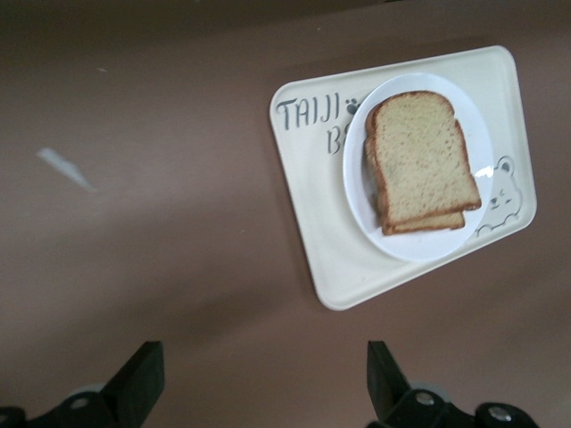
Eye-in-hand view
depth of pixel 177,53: 33.9 cm.
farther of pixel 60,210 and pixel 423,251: Pixel 423,251.
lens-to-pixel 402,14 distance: 43.0 cm.
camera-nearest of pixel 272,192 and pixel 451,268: Pixel 272,192.
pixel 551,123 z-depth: 53.4 cm.
